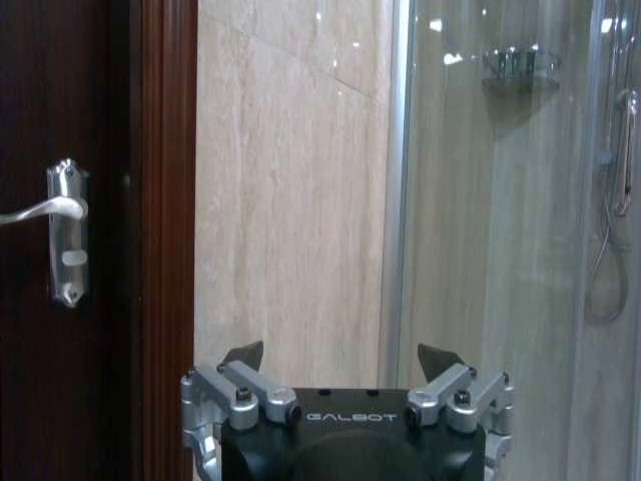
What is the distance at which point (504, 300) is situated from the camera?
64.7 centimetres

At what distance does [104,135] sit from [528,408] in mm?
797

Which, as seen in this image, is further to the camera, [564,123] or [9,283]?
[564,123]

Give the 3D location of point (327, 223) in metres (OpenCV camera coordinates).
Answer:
(0.006, -0.030, 0.658)

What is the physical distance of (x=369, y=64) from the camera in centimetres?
72.9

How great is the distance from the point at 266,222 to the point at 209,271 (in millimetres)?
115

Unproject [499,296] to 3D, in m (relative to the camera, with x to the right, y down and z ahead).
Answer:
(0.354, 0.079, 0.654)

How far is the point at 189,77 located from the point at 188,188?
0.108m

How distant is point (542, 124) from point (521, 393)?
0.386 metres

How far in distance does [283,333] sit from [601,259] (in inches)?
22.02

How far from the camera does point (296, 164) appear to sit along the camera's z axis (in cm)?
59.3

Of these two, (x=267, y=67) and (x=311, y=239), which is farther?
(x=311, y=239)

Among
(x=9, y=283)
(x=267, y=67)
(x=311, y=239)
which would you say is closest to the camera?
(x=9, y=283)

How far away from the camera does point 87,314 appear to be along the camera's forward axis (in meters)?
0.450

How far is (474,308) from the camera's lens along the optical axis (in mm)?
685

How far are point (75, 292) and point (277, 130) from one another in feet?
1.129

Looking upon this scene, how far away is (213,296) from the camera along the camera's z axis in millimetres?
488

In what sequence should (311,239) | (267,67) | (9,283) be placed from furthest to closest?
(311,239)
(267,67)
(9,283)

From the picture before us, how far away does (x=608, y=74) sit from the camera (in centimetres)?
54.8

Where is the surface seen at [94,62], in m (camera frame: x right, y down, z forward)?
(-0.313, -0.185, 0.443)

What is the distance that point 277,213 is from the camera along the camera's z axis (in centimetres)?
56.8

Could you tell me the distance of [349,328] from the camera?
28.55 inches
